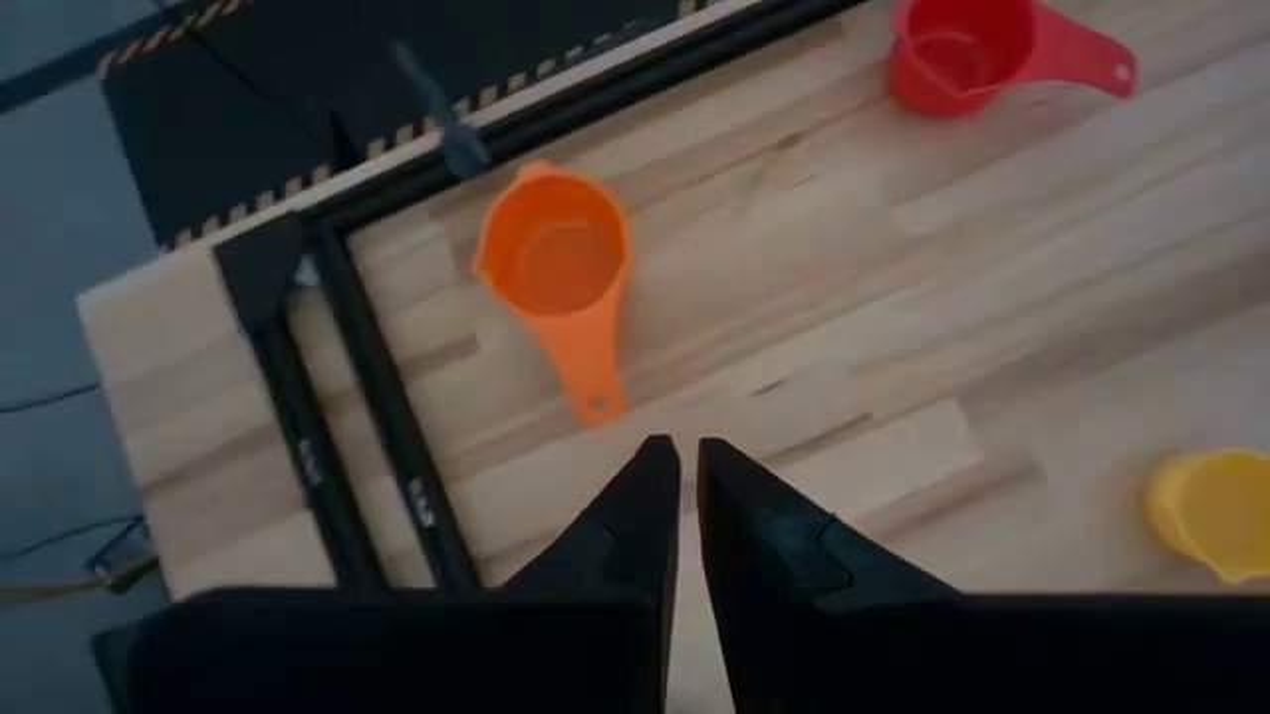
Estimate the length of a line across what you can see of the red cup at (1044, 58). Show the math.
Actual size ≈ 13.6 cm
Edges: (889, 58), (1134, 58)
Apparent size = 1134 - 889 = 245 px
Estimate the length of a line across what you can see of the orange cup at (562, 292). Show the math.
Actual size ≈ 7.5 cm
Edges: (493, 290), (622, 295)
Apparent size = √((622 - 493)² + (295 - 290)²) = 129 px
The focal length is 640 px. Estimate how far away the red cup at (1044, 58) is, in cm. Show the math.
Distance from the camera = focal length × actual size / apparent size = 640 × 13.6 / 245 = 35.5 cm
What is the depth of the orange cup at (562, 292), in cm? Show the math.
Distance from the camera = focal length × actual size / apparent size = 640 × 7.5 / 129 = 37.2 cm
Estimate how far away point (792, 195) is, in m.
0.40
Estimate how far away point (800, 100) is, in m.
0.41
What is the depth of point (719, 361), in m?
0.40
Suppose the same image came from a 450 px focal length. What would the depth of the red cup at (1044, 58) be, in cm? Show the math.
Distance from the camera = focal length × actual size / apparent size = 450 × 13.6 / 245 = 25.0 cm
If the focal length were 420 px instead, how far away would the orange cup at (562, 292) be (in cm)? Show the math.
Distance from the camera = focal length × actual size / apparent size = 420 × 7.5 / 129 = 24.4 cm
